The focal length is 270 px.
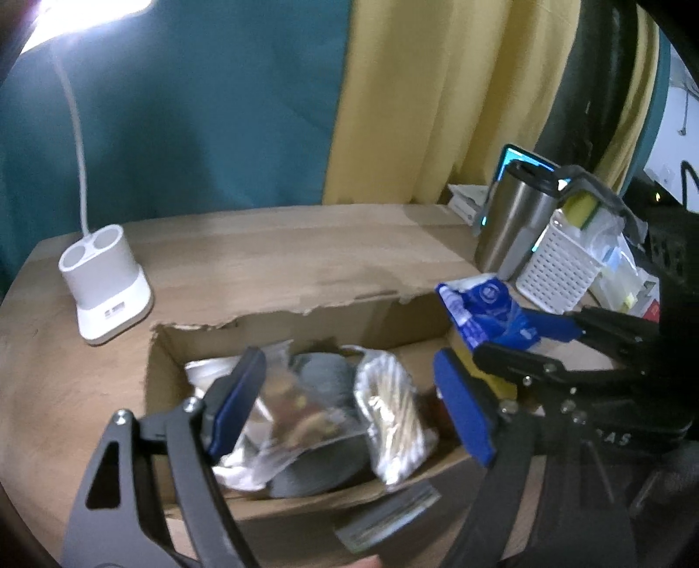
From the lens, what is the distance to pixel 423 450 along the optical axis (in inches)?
4.82

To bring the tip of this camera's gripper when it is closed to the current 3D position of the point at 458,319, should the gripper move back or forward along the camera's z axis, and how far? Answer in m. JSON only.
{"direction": "forward", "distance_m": 0.026}

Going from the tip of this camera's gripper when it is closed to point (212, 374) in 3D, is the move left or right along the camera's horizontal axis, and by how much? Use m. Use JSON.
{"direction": "left", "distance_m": 0.081}

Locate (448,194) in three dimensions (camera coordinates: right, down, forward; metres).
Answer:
(0.209, -0.184, 0.508)

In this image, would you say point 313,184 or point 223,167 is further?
point 313,184

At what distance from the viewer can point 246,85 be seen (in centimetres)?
25.0

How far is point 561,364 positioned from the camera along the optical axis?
0.095 metres

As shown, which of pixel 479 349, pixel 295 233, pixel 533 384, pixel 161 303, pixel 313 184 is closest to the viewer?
pixel 533 384

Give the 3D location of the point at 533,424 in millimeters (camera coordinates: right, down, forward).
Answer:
(58, 44, 60)

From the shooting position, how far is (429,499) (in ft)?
0.378

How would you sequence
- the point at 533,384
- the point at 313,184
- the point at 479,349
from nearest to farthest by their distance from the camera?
the point at 533,384
the point at 479,349
the point at 313,184

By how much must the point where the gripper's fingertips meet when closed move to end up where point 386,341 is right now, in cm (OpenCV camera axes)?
(3.5, 1.7, 10.1)

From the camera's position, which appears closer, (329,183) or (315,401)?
(315,401)

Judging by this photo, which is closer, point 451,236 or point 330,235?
point 330,235

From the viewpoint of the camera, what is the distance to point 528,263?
312 millimetres

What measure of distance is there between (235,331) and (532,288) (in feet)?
1.202

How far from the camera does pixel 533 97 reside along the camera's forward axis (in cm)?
32.0

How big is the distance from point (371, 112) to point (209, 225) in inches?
11.19

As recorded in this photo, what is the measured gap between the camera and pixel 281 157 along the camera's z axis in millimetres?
349

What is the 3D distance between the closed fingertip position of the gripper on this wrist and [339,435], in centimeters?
5.5

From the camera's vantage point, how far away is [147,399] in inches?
4.43

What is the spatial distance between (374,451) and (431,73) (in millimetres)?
424

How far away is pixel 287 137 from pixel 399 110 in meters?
0.164

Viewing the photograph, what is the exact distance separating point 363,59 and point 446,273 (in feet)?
1.015

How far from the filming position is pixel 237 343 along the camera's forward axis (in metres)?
0.175

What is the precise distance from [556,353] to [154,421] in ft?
1.277

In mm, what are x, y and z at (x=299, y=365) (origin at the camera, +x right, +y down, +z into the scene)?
(-35, 60, 189)
